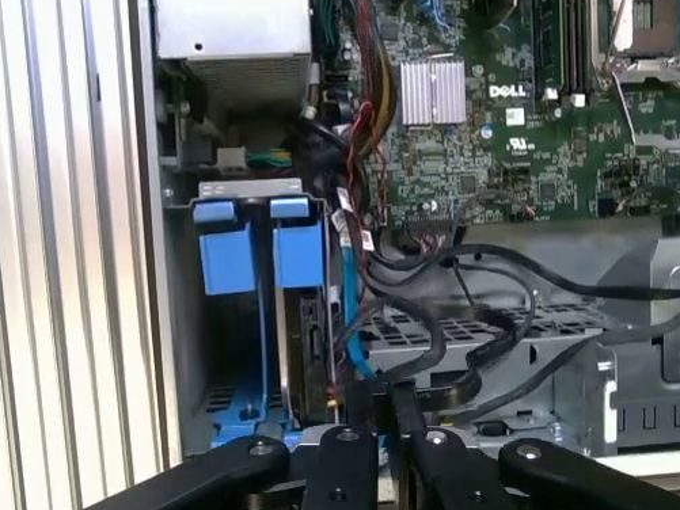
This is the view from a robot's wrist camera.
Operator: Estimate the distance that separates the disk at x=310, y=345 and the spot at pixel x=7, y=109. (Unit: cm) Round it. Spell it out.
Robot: twenty-eight centimetres
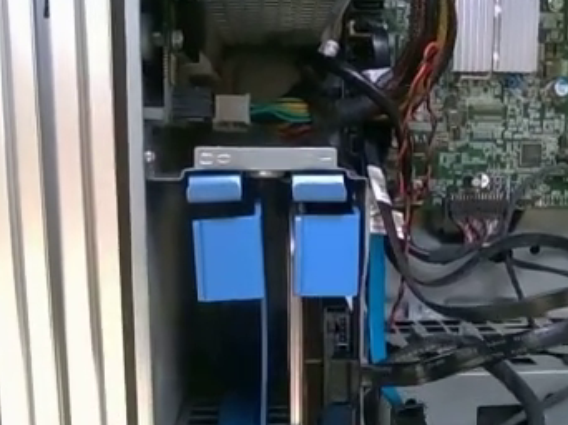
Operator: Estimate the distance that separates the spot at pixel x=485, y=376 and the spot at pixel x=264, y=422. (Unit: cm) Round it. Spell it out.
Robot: ten centimetres
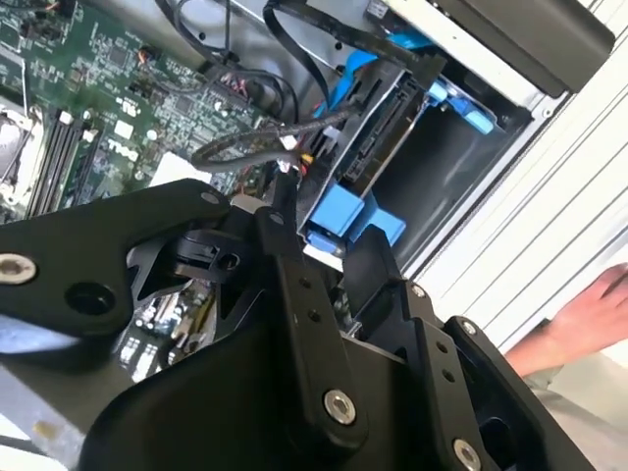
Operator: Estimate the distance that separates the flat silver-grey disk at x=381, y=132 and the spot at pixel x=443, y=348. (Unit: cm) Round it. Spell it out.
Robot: fourteen centimetres
